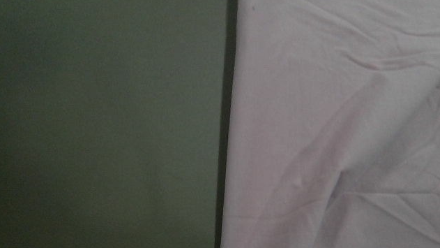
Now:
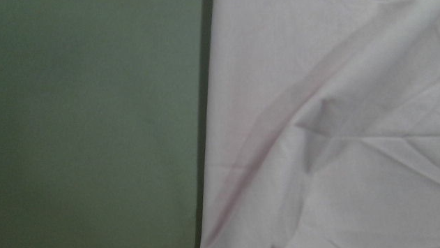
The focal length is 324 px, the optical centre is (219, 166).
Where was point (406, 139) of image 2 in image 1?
[399, 195]
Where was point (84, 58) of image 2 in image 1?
[123, 117]
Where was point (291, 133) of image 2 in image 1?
[300, 189]
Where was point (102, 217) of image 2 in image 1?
out of view
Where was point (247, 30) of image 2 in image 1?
[264, 95]
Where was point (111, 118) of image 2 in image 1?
[145, 171]
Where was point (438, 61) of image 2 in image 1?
[430, 125]
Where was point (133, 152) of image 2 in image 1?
[162, 202]
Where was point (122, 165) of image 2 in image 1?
[152, 214]
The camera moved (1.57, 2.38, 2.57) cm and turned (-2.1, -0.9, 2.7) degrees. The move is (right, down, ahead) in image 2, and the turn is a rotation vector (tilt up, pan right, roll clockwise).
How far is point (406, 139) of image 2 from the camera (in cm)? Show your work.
In image 1: (399, 195)
Lens distortion: small
Without the rotation = (399, 195) rotated by (2.1, 0.9, -2.7) degrees = (406, 175)
Disparity in y = 175 - 139 = 36 px
Pixels from centre = 175 - 166 = 9 px
Depth = (focal length * move down - pixels from centre * move ahead) / disparity = (324 * 2.38 - 9 * 2.57) / 36 = (771.12 - 23.13) / 36 = 747.99 / 36 = 20.8 cm
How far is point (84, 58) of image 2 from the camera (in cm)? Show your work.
In image 1: (123, 117)
Lens distortion: small
Without the rotation = (123, 117) rotated by (2.1, 0.9, -2.7) degrees = (125, 110)
Disparity in y = 110 - 58 = 52 px
Pixels from centre = 110 - 166 = -56 px
Depth = (focal length * move down - pixels from centre * move ahead) / disparity = (324 * 2.38 - (-56) * 2.57) / 52 = (771.12 - (-143.92)) / 52 = 915.04 / 52 = 17.6 cm
